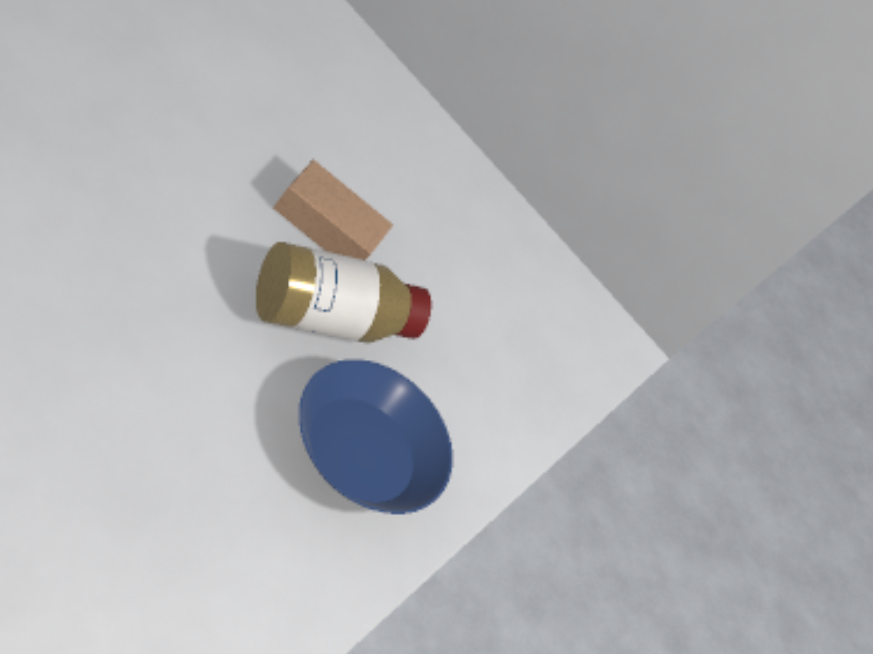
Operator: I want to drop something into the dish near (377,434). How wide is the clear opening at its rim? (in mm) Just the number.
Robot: 89
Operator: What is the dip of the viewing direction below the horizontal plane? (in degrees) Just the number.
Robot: 44
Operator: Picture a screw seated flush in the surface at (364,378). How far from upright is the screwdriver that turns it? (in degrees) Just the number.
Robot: 52
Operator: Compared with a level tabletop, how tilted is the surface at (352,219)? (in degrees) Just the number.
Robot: 1
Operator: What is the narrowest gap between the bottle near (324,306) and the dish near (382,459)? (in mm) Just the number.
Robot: 17
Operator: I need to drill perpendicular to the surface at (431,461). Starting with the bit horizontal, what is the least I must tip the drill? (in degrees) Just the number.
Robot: 39
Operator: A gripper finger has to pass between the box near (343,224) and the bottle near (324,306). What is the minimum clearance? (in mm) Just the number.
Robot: 13
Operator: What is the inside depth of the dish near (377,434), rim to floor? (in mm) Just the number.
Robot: 17
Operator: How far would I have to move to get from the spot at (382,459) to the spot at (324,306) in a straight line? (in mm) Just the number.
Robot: 89
